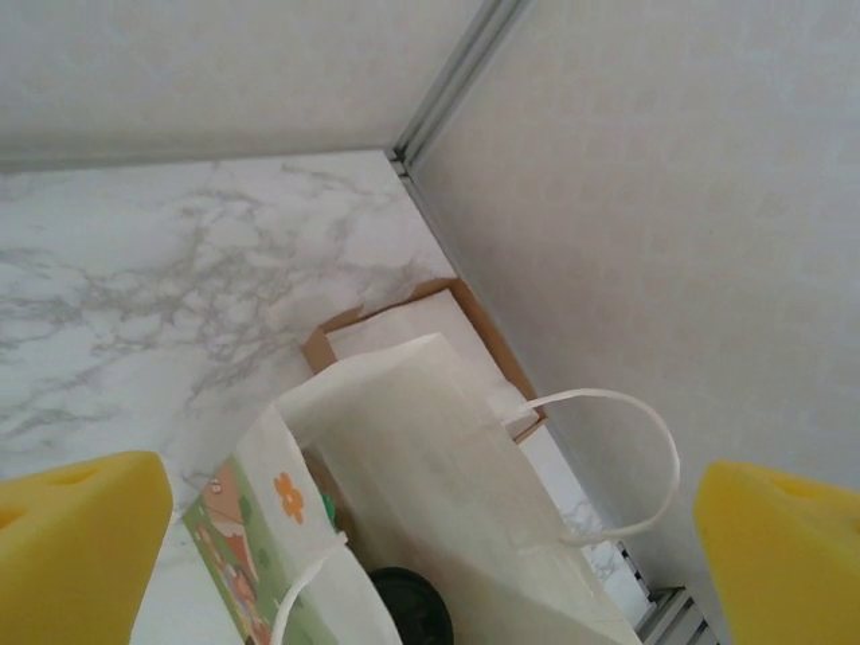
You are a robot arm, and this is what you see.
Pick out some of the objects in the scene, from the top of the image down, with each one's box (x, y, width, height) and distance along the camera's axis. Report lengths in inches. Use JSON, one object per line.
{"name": "brown cardboard box", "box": [302, 278, 244, 165], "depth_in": 20.9}
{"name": "white paper bag", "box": [275, 336, 365, 309], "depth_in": 14.2}
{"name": "white paper bag", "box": [184, 406, 216, 239], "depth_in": 11.4}
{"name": "black round object", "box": [370, 567, 84, 78], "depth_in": 13.9}

